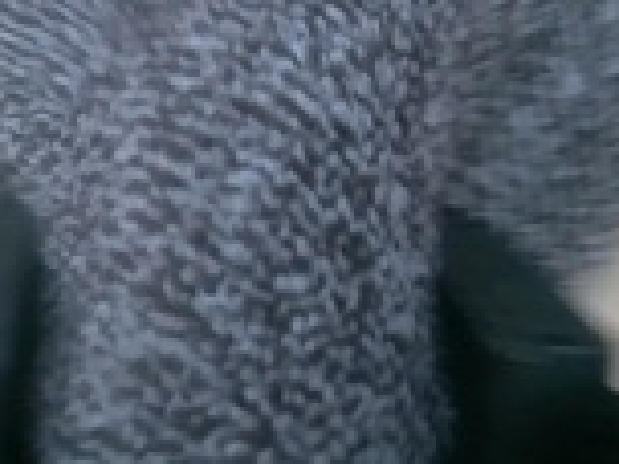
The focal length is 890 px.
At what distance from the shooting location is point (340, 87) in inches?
3.47

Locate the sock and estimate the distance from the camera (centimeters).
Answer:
[323, 136], 8.6 centimeters

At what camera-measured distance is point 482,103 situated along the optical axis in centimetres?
10.7

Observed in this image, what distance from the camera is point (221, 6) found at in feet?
0.30

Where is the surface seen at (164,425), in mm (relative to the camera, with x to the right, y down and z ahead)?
(-12, 16, 74)

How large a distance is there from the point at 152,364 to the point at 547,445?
0.03 meters

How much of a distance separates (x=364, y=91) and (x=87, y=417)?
0.134ft

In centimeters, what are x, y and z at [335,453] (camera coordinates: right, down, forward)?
(0.2, 1.8, 7.6)

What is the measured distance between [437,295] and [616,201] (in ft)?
0.14

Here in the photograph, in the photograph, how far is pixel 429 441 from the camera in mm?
81

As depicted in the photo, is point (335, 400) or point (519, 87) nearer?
point (335, 400)

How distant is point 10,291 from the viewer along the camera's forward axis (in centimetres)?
7.9

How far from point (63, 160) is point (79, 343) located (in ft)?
0.07

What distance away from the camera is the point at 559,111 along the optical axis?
117 millimetres

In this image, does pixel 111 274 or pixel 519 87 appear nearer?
pixel 111 274

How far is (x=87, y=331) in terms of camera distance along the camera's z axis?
0.08 metres

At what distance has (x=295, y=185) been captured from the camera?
0.08 metres
